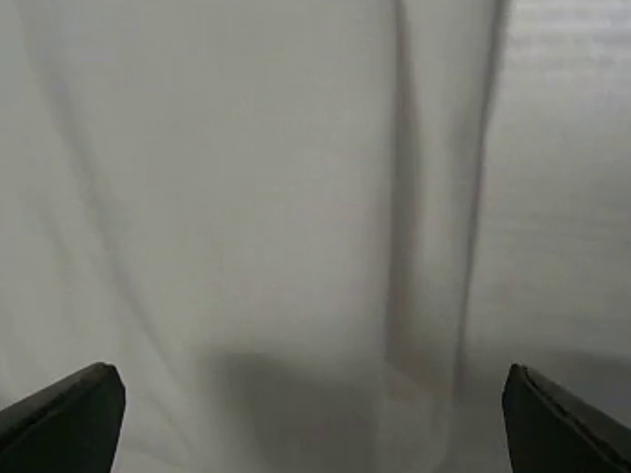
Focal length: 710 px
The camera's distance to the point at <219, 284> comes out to 8.7 inches.
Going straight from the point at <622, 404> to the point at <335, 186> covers 3.7 inches.
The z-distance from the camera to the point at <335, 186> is 7.8 inches.
